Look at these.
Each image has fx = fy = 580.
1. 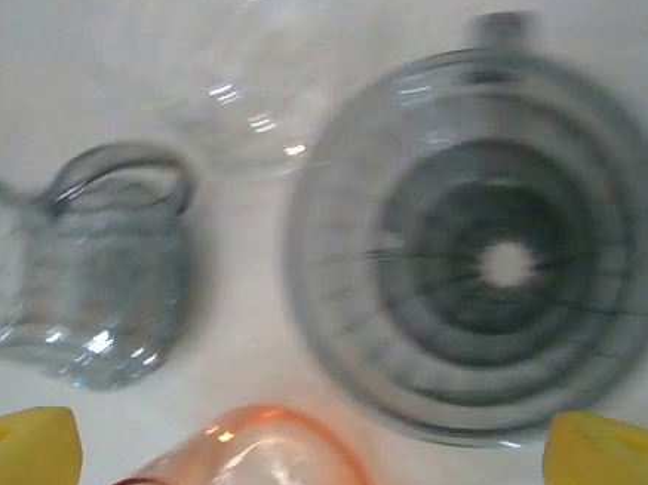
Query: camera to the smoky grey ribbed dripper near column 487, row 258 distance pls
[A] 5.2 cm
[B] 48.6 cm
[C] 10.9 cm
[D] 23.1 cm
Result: D
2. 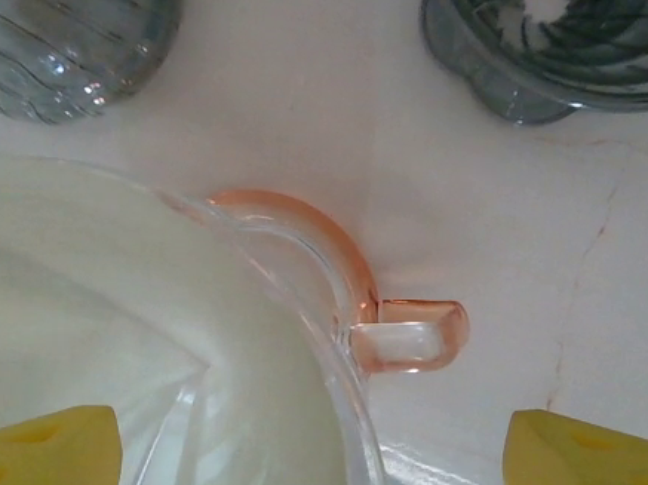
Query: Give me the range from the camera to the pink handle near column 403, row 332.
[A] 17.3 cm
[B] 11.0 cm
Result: A
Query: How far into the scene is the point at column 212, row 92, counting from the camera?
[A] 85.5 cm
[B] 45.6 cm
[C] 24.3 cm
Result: C
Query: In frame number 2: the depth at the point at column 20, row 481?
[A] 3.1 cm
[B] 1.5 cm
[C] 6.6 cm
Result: C
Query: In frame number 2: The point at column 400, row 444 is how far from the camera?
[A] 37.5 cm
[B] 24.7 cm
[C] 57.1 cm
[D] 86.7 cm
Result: B
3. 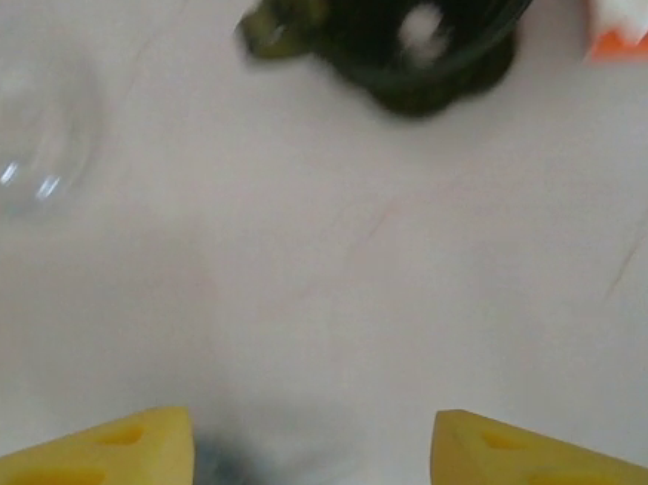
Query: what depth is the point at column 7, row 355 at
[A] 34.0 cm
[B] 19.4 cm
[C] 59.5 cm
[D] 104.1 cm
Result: A
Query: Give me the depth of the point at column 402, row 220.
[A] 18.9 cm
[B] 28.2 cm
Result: B
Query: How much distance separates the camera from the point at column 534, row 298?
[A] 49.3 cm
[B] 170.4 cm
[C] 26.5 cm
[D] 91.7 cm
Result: C
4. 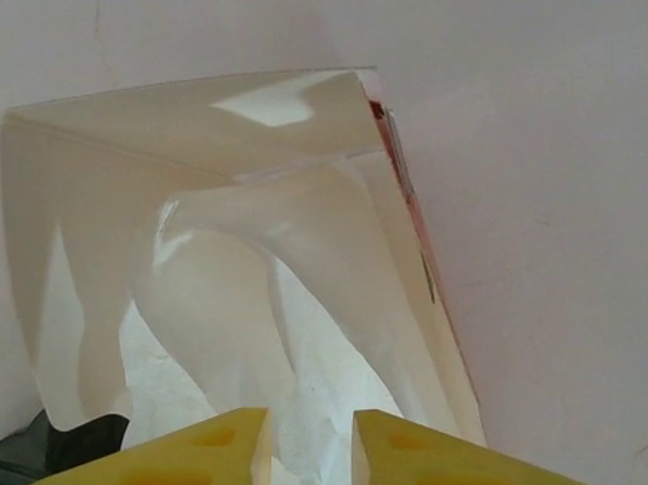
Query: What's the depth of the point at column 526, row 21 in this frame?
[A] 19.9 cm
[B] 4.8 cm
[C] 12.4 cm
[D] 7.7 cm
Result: A
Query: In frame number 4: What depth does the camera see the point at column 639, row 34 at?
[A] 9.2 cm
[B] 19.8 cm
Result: B
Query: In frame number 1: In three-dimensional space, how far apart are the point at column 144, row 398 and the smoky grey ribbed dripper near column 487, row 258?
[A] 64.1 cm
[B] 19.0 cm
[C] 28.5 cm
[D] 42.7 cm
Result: B
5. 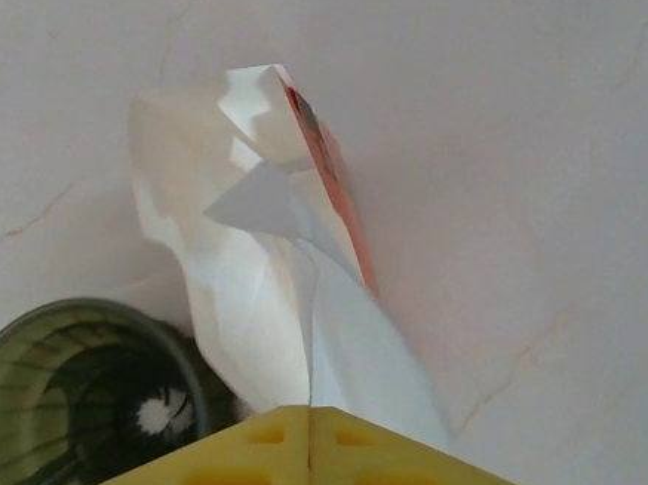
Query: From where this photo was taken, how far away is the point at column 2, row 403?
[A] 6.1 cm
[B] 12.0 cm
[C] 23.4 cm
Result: C
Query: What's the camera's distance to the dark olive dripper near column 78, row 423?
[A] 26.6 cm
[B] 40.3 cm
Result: A
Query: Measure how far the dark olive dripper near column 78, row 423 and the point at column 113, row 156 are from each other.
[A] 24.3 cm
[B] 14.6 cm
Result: B
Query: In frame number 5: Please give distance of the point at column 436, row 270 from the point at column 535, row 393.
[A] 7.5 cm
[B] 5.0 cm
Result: A
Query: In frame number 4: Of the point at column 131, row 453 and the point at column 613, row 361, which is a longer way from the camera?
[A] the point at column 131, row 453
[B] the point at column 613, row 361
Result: B
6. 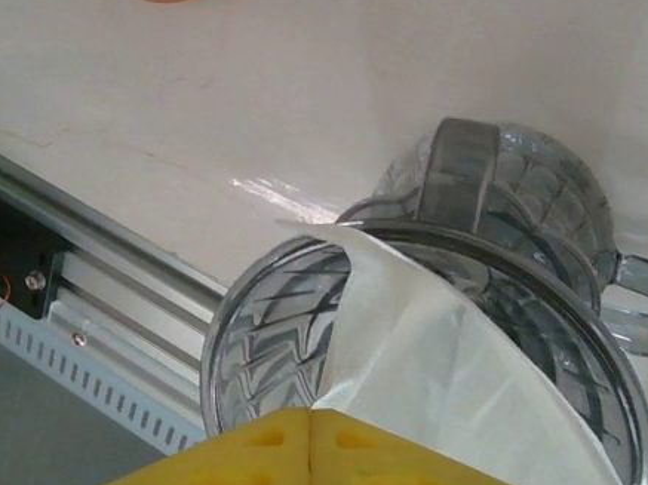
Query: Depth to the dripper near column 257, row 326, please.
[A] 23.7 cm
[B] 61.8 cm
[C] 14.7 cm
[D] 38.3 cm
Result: C
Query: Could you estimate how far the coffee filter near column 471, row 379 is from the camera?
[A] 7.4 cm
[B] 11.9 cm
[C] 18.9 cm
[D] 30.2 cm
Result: B
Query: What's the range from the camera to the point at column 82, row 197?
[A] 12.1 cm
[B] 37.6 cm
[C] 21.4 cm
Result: B
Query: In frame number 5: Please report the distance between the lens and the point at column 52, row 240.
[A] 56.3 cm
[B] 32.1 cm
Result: B
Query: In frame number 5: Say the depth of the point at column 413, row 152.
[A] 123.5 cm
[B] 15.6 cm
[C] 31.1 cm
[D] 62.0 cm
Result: C
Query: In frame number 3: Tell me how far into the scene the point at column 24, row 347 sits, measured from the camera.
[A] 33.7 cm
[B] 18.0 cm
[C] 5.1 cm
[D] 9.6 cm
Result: A
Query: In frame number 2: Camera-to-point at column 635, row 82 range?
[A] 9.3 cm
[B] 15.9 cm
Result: B
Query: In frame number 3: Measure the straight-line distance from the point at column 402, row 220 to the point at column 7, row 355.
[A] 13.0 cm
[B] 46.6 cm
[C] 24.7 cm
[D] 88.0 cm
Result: C
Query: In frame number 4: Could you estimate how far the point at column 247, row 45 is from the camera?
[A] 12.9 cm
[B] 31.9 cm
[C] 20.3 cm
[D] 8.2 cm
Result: C
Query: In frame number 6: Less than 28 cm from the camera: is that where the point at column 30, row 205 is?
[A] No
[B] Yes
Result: A
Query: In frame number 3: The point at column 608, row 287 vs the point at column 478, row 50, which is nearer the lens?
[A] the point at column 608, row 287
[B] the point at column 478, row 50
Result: B
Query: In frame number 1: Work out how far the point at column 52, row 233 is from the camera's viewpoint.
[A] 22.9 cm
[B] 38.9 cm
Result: A
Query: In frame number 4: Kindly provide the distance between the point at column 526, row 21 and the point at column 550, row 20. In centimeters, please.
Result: 0.8 cm
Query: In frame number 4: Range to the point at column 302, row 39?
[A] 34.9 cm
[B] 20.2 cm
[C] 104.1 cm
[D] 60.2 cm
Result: B
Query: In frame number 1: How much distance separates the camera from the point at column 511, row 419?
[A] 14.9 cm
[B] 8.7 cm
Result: A
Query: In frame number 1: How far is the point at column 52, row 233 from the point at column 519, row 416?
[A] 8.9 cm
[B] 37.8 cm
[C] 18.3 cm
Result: C
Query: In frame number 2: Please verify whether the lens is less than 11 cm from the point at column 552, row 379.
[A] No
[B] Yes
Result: A
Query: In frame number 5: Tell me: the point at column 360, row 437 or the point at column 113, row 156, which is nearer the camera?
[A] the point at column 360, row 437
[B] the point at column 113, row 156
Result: A
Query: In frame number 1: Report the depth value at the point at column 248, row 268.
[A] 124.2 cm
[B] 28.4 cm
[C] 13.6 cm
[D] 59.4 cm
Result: B
